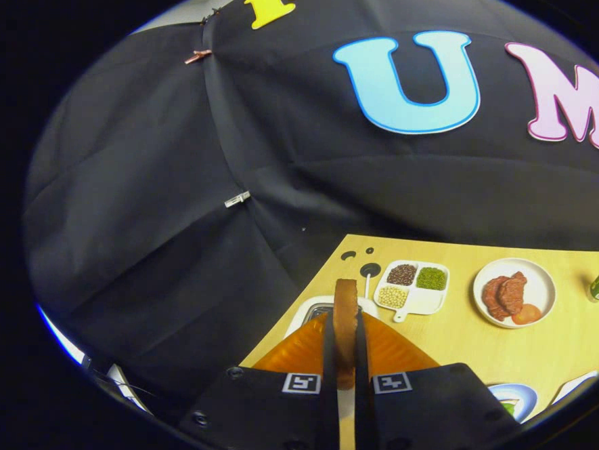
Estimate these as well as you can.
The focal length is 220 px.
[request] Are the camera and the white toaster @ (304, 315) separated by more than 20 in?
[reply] no
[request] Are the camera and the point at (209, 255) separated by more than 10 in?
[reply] yes
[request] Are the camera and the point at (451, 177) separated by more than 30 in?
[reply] no
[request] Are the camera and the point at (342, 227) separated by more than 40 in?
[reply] no
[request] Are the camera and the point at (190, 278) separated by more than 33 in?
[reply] no
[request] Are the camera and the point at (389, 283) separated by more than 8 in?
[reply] yes
